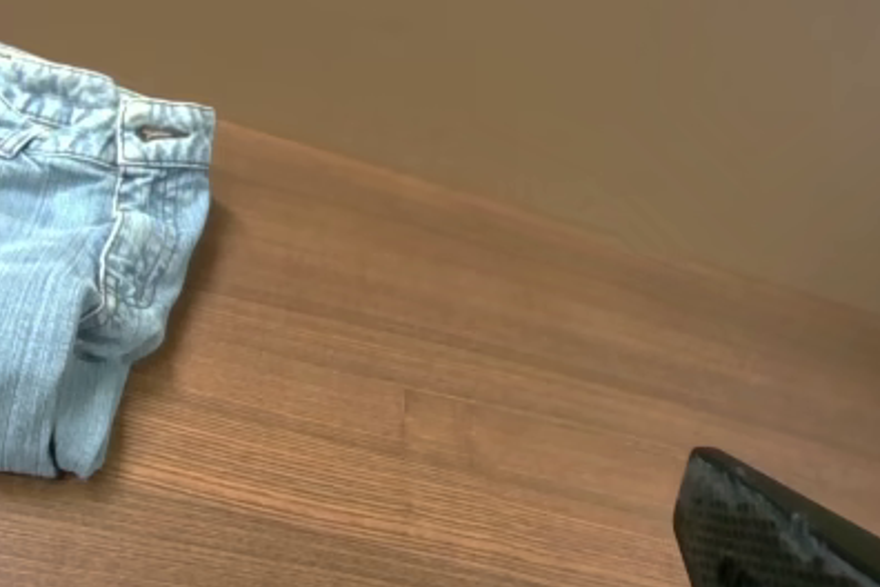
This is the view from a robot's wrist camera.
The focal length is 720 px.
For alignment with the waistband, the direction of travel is left.
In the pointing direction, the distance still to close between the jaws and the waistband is 35 cm.
